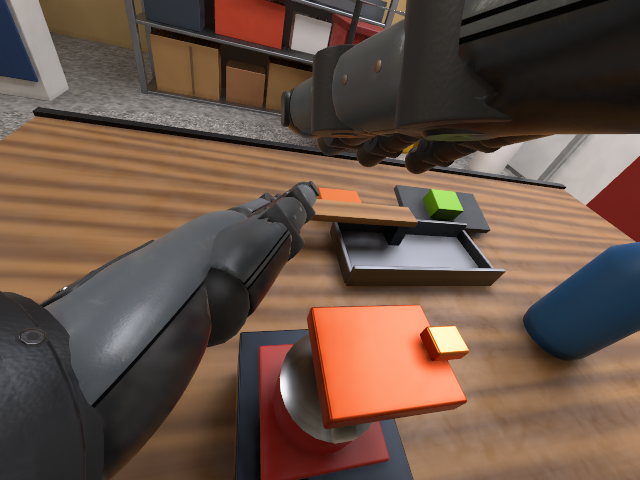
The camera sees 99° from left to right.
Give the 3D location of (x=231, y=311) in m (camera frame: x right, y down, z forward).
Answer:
(-0.026, 0.021, 0.082)

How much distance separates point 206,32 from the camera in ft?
8.699

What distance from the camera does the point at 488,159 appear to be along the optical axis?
3.120 m

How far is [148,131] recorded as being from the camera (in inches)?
25.37

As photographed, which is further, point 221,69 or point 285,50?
point 221,69

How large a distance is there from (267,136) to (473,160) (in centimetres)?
242.6

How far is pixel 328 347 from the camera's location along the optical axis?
0.172m

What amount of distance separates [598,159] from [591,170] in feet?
0.367

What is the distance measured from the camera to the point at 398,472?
20.7 centimetres

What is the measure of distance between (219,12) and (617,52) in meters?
3.376

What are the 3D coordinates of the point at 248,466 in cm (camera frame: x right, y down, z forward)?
(-4.9, 15.7, 19.0)

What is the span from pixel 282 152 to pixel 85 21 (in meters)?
4.637

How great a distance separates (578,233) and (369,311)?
0.926 meters

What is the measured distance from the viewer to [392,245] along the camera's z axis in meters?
0.537

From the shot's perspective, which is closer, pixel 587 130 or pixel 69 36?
pixel 587 130

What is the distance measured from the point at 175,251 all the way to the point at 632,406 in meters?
0.649

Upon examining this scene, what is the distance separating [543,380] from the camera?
403mm

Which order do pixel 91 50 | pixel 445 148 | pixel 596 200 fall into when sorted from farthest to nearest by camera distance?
pixel 91 50, pixel 596 200, pixel 445 148

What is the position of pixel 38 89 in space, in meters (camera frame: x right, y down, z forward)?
(-2.240, -1.198, 2.182)

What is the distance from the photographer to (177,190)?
519 millimetres

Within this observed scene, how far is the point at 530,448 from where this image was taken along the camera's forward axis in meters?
0.329

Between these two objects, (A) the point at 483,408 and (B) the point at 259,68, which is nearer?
(A) the point at 483,408

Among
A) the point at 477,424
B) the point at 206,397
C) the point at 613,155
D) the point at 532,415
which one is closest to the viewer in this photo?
the point at 206,397
